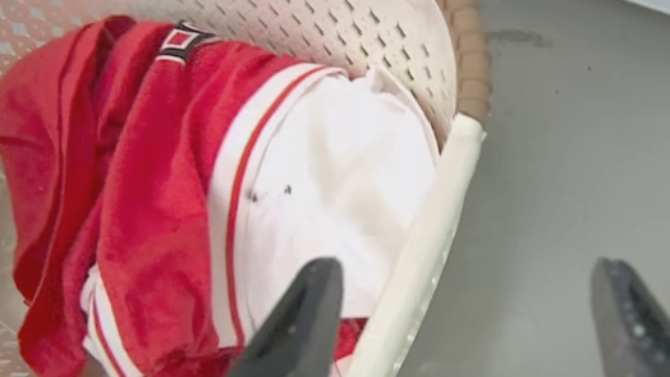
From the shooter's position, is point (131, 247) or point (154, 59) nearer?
point (131, 247)

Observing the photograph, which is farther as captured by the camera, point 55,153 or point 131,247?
point 55,153

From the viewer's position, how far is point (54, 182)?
371 mm

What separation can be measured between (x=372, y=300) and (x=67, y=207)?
0.172 metres

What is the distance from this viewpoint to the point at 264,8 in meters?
0.330

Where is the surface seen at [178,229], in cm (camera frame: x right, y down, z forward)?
(-6.8, 1.8, 29.2)

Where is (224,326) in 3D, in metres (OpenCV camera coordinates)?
(-0.049, 0.062, 0.289)

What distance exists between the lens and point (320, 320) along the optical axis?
0.099m

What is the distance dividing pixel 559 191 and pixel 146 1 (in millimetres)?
254

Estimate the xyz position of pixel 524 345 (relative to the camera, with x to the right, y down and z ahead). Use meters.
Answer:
(0.102, 0.085, 0.326)

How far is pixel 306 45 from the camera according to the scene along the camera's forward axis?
333 millimetres

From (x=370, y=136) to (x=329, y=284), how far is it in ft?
0.662

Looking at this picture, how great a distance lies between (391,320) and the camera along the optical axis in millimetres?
193

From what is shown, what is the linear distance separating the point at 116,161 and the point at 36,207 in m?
0.109

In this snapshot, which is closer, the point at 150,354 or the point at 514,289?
the point at 150,354

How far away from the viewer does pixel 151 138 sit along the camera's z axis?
0.315 meters

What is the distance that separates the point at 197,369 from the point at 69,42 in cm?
20.3

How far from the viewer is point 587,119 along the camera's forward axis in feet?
1.182

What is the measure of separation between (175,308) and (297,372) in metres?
0.198

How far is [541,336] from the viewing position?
1.068 feet

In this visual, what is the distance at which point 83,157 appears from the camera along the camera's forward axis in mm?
353
